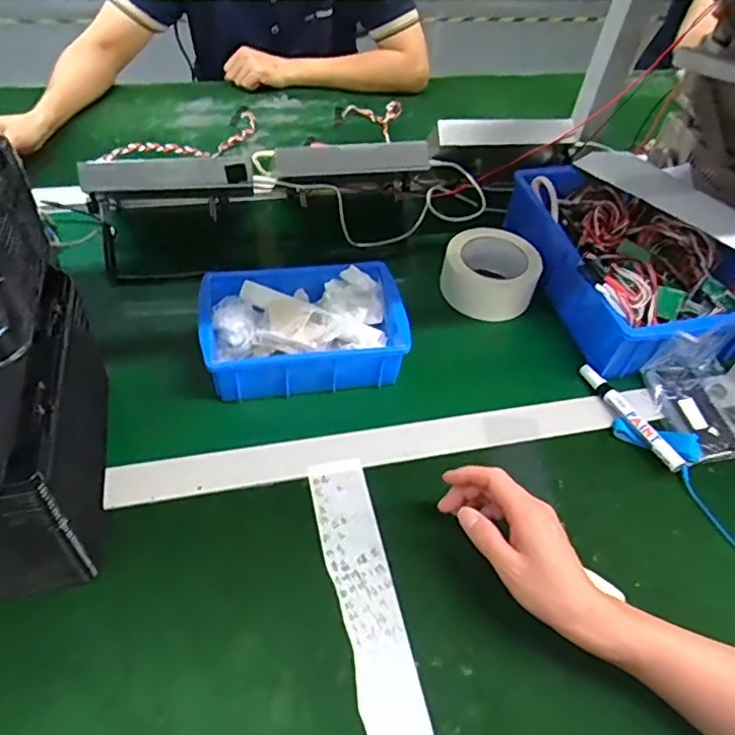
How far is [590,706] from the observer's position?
1.438ft

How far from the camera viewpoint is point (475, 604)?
471mm

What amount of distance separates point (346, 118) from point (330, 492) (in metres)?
0.671

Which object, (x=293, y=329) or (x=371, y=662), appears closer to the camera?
(x=371, y=662)

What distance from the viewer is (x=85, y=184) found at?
0.675m

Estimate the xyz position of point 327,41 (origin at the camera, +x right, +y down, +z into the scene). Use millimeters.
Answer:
(-70, -570, 1031)

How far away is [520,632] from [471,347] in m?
0.358

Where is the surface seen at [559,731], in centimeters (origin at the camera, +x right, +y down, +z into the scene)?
(13.9, 26.4, 42.8)

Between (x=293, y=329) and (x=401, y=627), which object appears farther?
(x=293, y=329)

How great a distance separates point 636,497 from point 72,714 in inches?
19.54

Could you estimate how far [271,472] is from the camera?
0.546 metres

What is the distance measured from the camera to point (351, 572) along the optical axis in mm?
490

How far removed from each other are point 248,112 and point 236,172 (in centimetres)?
31.9

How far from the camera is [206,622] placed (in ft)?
1.490

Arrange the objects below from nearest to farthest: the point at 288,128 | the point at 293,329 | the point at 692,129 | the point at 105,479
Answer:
1. the point at 105,479
2. the point at 293,329
3. the point at 692,129
4. the point at 288,128

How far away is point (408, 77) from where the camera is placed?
103.7cm

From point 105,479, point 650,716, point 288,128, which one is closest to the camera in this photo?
point 650,716

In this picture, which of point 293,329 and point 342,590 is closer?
point 342,590

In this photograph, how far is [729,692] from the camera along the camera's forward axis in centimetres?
39.8

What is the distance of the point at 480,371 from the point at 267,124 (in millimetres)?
533

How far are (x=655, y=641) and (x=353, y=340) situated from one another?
359 millimetres

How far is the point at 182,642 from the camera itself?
443 mm

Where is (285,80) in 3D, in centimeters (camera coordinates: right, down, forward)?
(-13.9, -48.9, 100.7)
